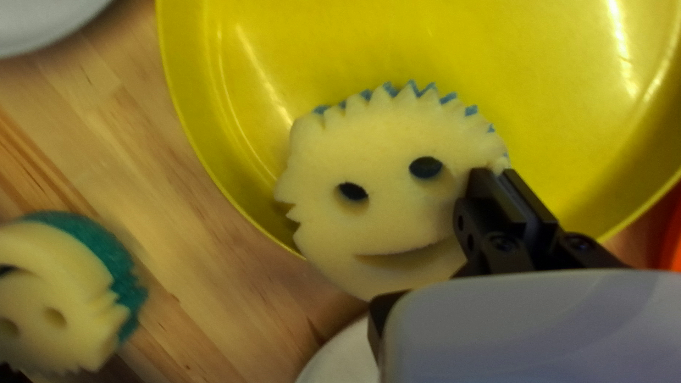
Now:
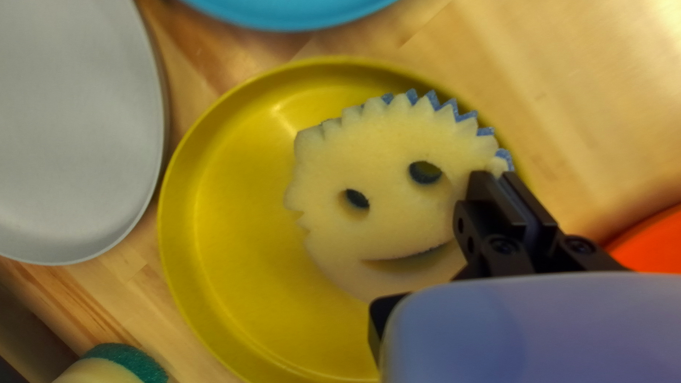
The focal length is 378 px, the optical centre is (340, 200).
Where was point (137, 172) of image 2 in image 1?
out of view
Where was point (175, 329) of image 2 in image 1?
[151, 191]
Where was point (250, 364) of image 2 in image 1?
[265, 232]
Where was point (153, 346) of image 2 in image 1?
[115, 217]
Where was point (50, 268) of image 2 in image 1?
out of view
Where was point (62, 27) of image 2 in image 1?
out of view
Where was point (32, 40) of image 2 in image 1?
out of view
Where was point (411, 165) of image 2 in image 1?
moved
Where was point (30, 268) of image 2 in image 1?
out of view
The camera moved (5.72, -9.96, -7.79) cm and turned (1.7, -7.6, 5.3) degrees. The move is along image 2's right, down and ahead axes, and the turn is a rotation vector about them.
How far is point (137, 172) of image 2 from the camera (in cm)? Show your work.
Match in image 1: out of view, so can't triangulate
Depth ≈ 27.5 cm
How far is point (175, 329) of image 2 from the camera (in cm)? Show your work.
Match in image 1: (151, 191)
Lens distortion: small
Without the rotation = (151, 191) rotated by (-1.7, 7.6, -5.3) degrees = (210, 217)
Shift in y = 217 - 329 = -112 px
Pixels from centre = 217 - 200 = 17 px
Depth = (focal length × move down - pixels from centre × move ahead) / shift = (378 × (-9.96) - 17 × (-7.79)) / (-112) = (-3764.88 - (-132.43)) / (-112) = -3632.45 / (-112) = 32.4 cm
